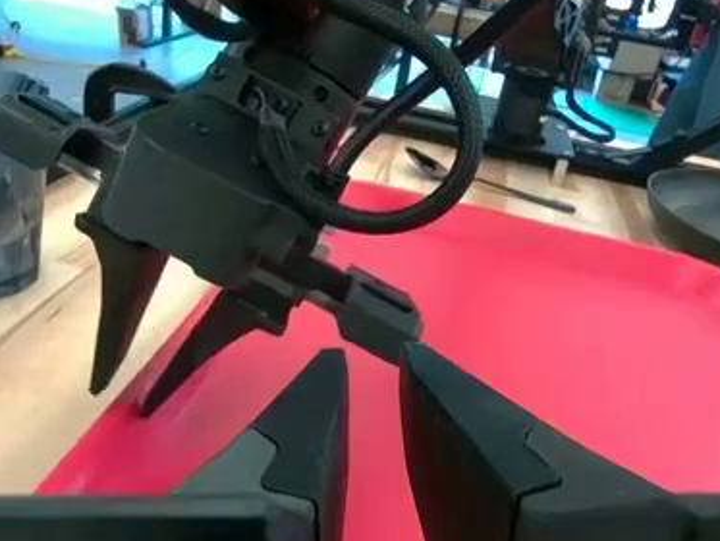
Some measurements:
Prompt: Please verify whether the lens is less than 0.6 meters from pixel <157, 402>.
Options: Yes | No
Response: Yes

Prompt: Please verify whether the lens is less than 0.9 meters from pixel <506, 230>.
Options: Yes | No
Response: Yes

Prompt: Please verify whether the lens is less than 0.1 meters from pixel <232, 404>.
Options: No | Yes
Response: No

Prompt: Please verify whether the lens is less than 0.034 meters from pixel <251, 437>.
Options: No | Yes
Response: No

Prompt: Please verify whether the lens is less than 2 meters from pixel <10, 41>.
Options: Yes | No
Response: No

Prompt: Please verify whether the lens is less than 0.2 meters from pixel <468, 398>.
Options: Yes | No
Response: Yes

